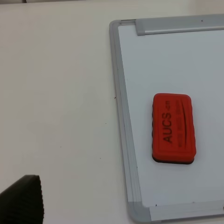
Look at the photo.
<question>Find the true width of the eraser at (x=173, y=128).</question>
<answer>About 5 cm.</answer>
